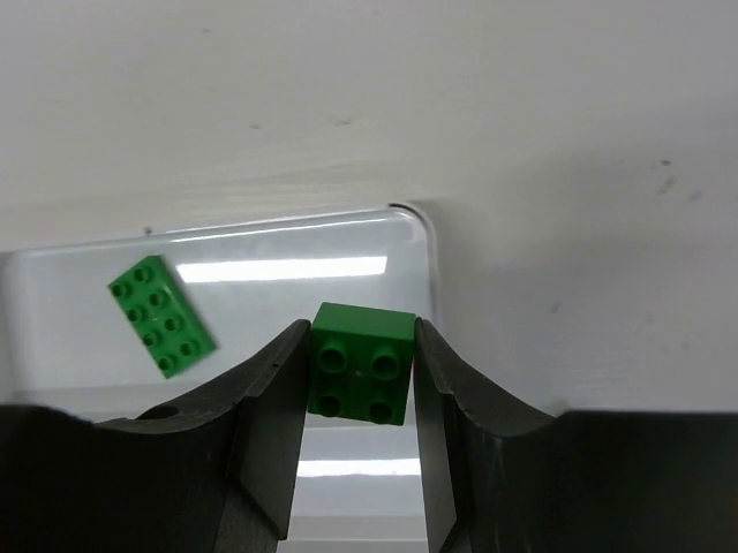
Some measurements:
Estimate how far from the lens the point at (96,273) is. Reply in plain English.
Estimated at 264 mm.

How far from the camera would you say the point at (265,52) is? Reply in plain English.
It's 245 mm away.

Point to the small green four-stud lego.
(364,363)

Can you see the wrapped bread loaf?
no

